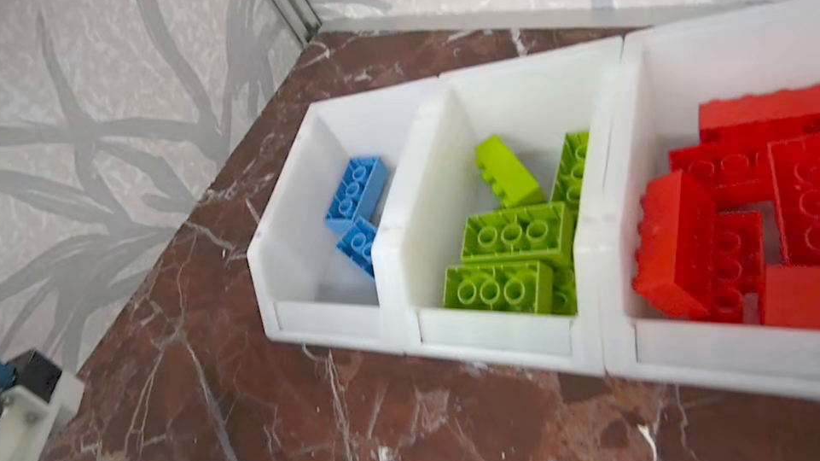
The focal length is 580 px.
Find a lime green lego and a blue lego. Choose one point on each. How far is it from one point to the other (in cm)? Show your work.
Lime green lego: at (512, 182), depth ≈ 38.7 cm
Blue lego: at (364, 178), depth ≈ 48.9 cm
Difference across the image ≈ 9.5 cm
Depth difference = 48.9 - 38.7 = 10.2 cm
Straight-line distance = √(difference across the image² + depth difference²) = √(9.5² + 10.2²) = 13.9 cm
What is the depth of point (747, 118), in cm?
32.3
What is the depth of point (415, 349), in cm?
36.6
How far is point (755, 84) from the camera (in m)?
0.324
